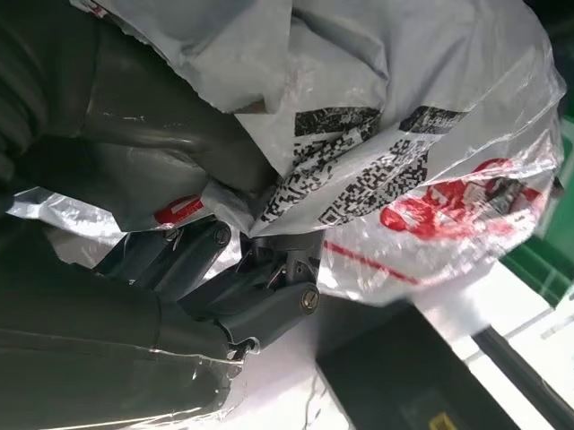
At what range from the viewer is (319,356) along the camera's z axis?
45.6 centimetres

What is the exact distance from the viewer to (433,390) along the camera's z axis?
41.7 centimetres

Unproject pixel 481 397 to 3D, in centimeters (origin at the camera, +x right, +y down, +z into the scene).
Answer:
(20.7, 19.4, 40.7)

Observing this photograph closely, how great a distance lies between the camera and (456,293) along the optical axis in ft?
1.793

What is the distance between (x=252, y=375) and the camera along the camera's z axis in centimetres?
40.8

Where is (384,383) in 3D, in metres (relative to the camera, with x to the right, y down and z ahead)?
(0.108, 0.188, 0.426)

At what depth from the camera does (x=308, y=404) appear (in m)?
0.641

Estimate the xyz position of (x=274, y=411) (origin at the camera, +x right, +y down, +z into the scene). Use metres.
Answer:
(-0.018, 0.302, 0.586)

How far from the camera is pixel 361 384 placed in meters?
0.429

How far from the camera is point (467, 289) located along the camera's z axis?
22.32 inches

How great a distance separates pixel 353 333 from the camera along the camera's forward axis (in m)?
0.454

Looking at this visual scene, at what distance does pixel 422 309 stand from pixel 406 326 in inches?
2.33

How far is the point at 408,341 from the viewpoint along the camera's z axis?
45.3 centimetres

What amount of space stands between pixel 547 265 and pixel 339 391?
33.5 cm
